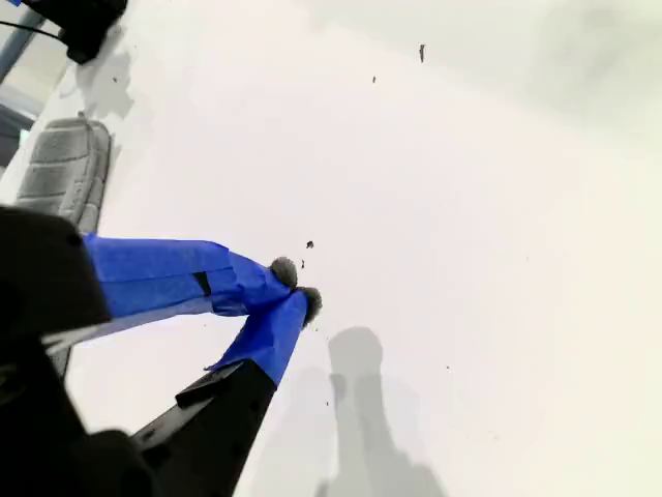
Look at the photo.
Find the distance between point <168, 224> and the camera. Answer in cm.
About 28.5 cm from the camera.
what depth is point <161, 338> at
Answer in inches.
Maybe 9.5 in.
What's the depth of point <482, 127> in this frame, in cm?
15.6 cm, roughly.
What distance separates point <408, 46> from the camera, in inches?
About 7.7 in from the camera.
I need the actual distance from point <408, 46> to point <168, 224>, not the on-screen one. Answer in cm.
Straight line: 17.4 cm.
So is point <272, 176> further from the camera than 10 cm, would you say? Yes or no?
Yes
